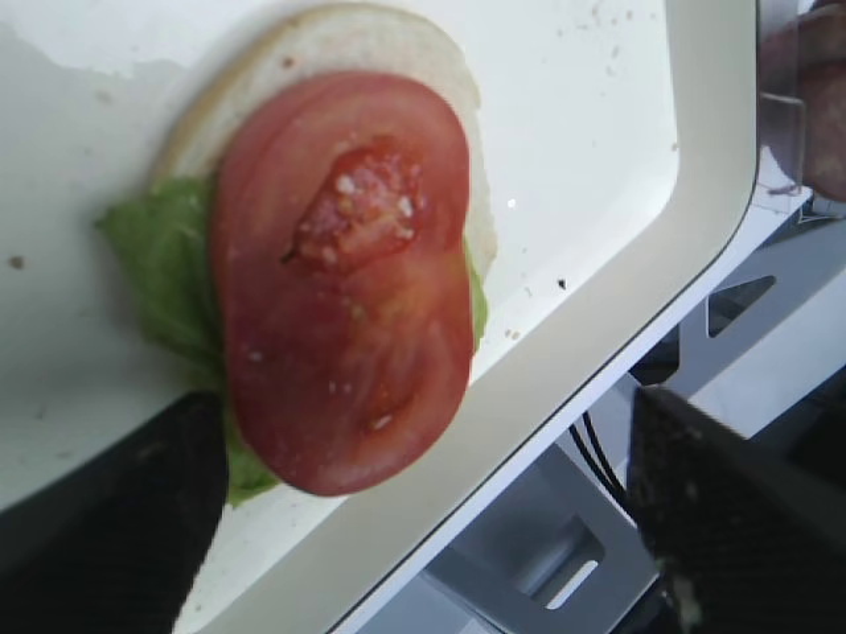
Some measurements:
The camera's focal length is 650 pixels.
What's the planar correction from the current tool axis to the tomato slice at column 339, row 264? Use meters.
0.018 m left / 0.028 m up.
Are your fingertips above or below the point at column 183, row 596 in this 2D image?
Above.
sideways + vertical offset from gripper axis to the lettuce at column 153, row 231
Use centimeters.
4.9 cm left / 3.7 cm up.
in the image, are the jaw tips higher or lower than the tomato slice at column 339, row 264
Lower.
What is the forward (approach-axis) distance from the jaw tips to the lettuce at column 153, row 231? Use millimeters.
Roughly 9 mm.
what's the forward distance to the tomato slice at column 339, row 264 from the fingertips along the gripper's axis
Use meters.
Roughly 0.019 m.
